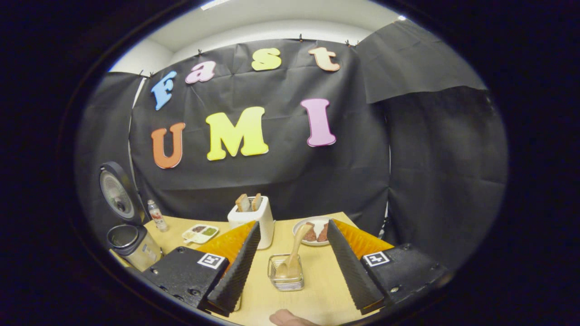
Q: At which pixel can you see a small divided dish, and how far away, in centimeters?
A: (200, 232), 49 centimetres
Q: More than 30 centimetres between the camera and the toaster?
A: yes
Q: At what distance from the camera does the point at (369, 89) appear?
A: 71 centimetres
